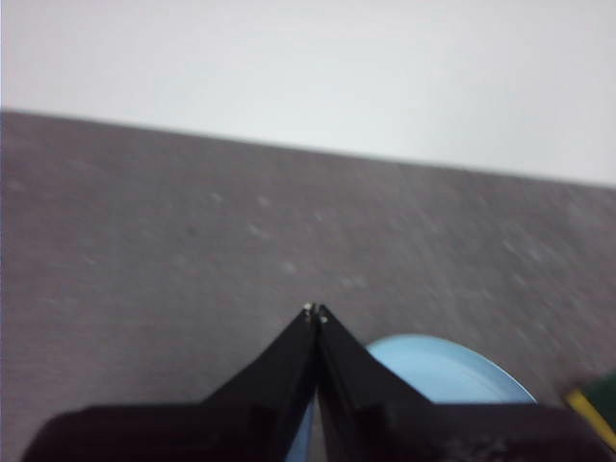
Question: sideways move needed to align with the blue plate at [442, 371]? Round it.
Answer: 12 cm to the right, roughly.

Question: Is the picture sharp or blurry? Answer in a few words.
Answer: Rather soft and blurry

Question: What forward distance along the gripper's pointing direction separates the fingertips from the blue plate at [442, 371]? Round it.
Answer: Around 24 cm to go.

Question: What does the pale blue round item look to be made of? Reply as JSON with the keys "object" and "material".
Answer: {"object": "pale blue round item", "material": "probably plastic or ceramic"}

Question: In the gripper's own coordinates, how far up or down is the blue plate at [442, 371] from its approach axis? Round it.
Answer: Go 20 cm down.

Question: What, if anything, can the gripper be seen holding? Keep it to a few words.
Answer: Nothing that can be seen

